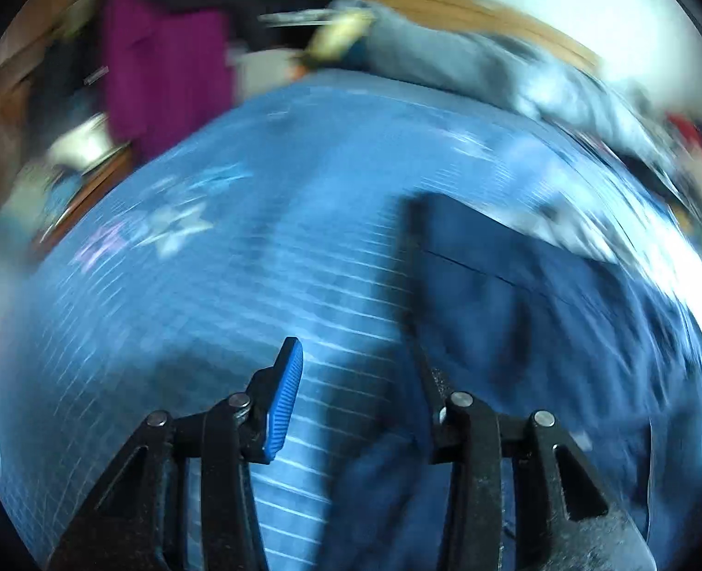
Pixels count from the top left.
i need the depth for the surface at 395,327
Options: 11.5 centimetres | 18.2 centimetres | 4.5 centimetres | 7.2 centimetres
18.2 centimetres
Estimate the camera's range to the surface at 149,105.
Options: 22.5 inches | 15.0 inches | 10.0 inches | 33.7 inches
22.5 inches
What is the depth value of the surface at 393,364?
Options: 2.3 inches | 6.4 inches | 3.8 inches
6.4 inches
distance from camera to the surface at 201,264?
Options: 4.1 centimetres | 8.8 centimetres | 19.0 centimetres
19.0 centimetres
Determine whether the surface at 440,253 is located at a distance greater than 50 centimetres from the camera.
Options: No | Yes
No
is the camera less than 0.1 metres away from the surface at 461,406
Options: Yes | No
Yes
